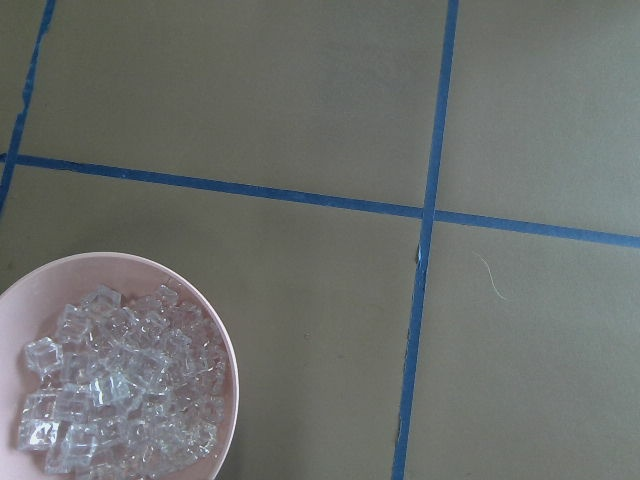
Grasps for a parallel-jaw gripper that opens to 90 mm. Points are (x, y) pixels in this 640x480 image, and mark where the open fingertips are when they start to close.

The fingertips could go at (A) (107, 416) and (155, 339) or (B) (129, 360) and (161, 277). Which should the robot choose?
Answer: A

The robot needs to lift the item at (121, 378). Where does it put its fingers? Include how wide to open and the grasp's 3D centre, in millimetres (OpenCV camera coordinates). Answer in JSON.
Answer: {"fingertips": [[110, 427], [145, 327]], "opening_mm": 80, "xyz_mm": [-153, 109, 367]}

